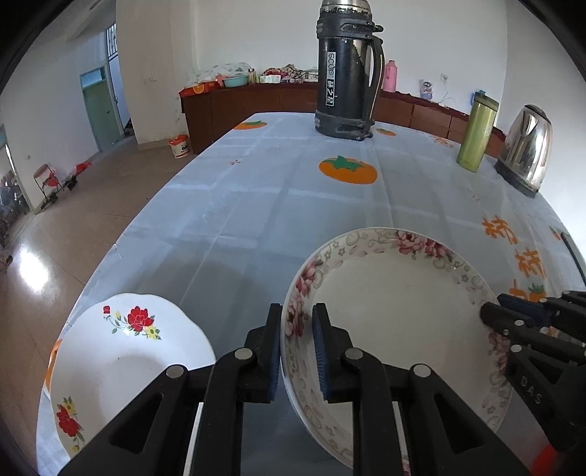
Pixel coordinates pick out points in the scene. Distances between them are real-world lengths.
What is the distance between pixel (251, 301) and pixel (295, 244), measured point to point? Roughly 7.0 centimetres
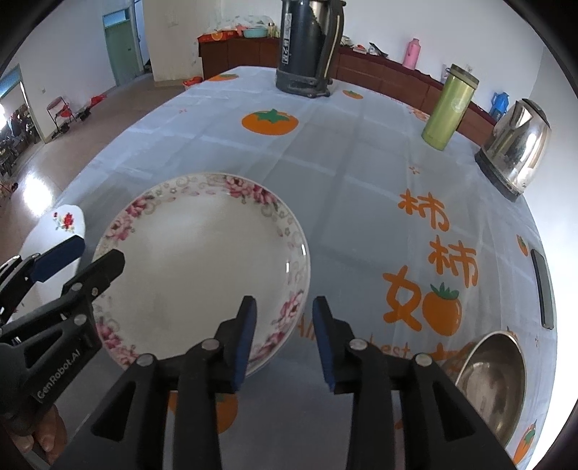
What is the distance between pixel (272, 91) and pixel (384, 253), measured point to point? Roughly 40.9 centimetres
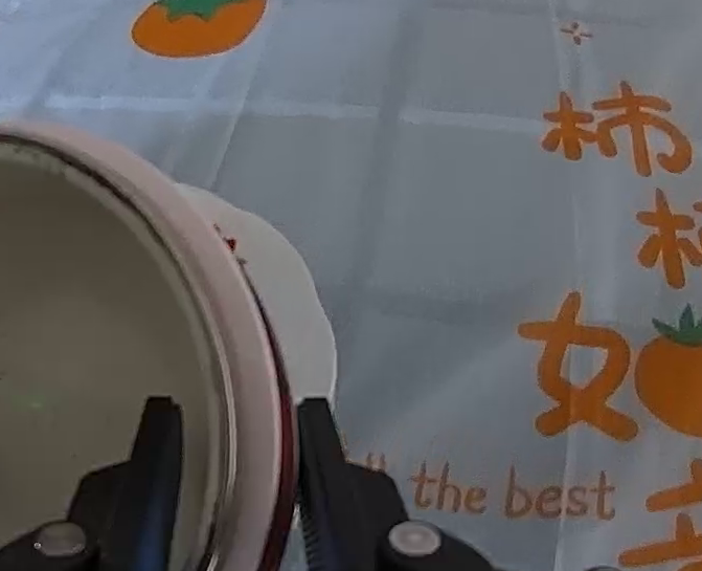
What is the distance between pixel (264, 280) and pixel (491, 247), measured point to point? Roughly 10.0 centimetres
